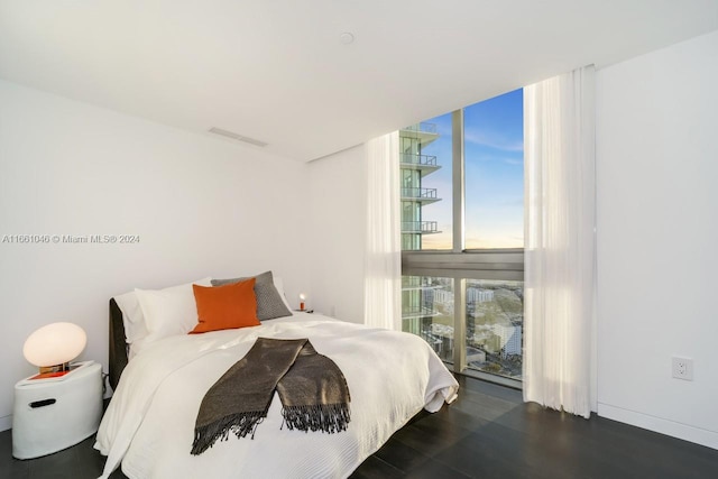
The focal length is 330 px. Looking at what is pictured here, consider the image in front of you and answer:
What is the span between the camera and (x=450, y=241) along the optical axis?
331 centimetres

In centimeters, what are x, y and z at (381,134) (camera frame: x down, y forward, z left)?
(-112, 349, -24)

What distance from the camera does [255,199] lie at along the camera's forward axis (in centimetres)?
385

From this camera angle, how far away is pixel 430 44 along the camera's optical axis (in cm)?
200

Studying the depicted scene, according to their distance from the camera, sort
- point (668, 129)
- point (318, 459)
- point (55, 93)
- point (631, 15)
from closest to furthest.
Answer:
1. point (318, 459)
2. point (631, 15)
3. point (668, 129)
4. point (55, 93)

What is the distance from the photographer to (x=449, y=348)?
3369 millimetres

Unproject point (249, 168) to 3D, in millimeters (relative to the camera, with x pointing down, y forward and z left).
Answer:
(-821, 3805, 1270)

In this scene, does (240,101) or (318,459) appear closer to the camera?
(318,459)

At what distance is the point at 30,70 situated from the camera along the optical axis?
7.28 ft

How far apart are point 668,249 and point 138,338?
3745mm

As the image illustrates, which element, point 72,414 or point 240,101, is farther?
point 240,101

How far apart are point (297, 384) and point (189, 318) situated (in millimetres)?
1498

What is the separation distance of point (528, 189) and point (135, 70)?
2999 mm

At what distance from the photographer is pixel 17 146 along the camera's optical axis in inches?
93.7

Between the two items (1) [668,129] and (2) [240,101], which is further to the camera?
(2) [240,101]

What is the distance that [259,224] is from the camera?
3887mm

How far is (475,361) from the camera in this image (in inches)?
126

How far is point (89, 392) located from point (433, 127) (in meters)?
3.61

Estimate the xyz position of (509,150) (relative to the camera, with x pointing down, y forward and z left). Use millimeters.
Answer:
(-817, 3021, -1391)

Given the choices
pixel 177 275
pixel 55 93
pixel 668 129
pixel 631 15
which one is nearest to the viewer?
pixel 631 15

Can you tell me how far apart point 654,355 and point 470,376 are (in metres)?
1.42

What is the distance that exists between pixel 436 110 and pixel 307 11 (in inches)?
60.2

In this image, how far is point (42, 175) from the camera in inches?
97.4
